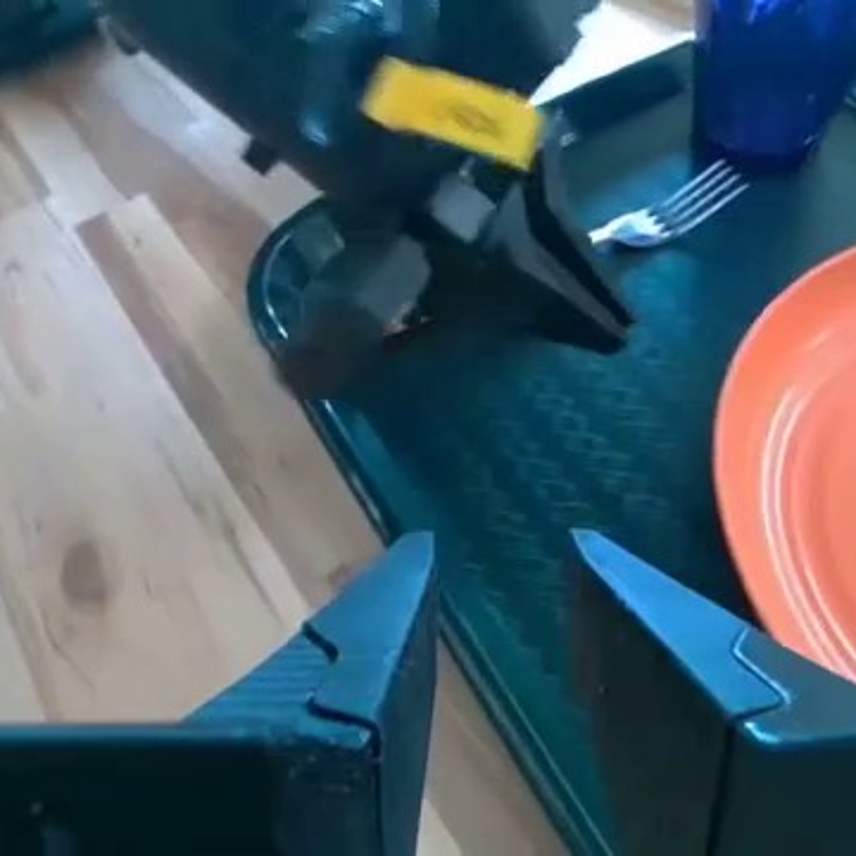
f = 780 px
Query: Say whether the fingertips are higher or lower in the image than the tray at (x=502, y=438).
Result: Lower.
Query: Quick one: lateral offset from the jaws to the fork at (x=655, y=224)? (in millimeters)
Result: Right: 95 millimeters.
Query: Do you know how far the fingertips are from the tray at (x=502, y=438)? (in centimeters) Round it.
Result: 20 centimeters.
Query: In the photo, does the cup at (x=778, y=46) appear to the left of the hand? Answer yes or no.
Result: No.
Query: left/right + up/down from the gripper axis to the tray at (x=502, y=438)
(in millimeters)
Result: Right: 16 millimeters / down: 57 millimeters.
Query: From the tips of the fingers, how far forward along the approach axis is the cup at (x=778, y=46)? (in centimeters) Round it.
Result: 28 centimeters.
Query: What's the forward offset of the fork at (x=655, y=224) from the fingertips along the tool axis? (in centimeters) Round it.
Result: 29 centimeters.
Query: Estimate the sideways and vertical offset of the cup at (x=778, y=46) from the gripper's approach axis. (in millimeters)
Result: Right: 141 millimeters / up: 96 millimeters.
